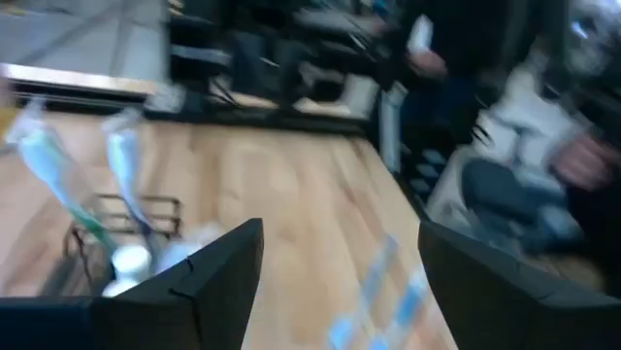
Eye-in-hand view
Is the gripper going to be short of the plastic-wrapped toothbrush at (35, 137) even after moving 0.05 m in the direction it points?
yes

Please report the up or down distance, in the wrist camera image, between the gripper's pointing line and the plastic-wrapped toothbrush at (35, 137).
up by 0.016 m

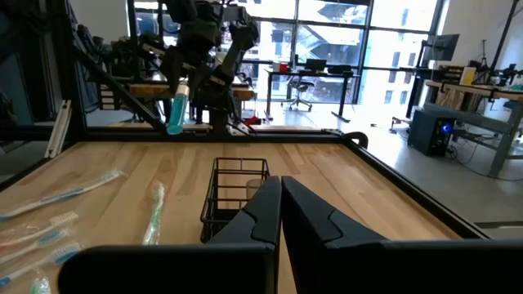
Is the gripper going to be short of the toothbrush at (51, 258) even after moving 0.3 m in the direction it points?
no

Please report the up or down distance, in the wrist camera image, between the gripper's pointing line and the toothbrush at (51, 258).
down by 0.178 m

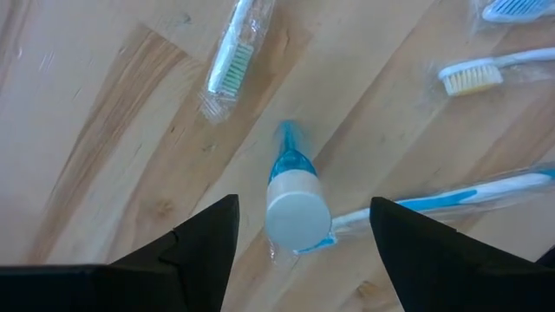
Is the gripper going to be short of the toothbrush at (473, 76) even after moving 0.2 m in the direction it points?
no

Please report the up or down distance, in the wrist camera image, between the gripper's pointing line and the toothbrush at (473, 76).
up by 0.044 m

